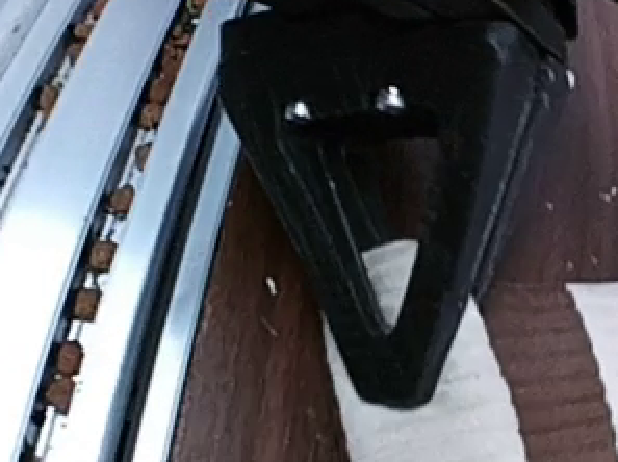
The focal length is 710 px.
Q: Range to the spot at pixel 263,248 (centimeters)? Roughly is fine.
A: Around 18 cm
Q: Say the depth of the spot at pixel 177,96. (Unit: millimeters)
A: Around 195 mm
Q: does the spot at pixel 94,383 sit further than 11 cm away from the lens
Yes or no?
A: Yes
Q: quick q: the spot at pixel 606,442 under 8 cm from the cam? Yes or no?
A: No
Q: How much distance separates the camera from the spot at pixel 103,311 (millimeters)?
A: Around 158 mm
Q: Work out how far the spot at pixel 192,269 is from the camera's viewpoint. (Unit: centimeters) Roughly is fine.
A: Around 17 cm
